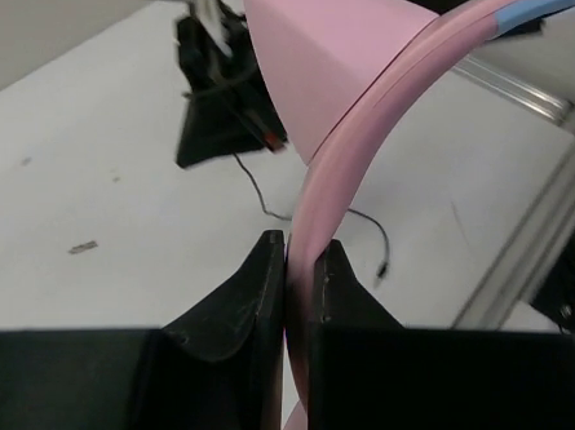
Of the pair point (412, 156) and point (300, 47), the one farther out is point (412, 156).
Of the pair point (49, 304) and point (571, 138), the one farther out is point (571, 138).
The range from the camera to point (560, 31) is 27.8 inches.
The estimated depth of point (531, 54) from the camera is 29.9 inches.
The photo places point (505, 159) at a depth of 26.4 inches.
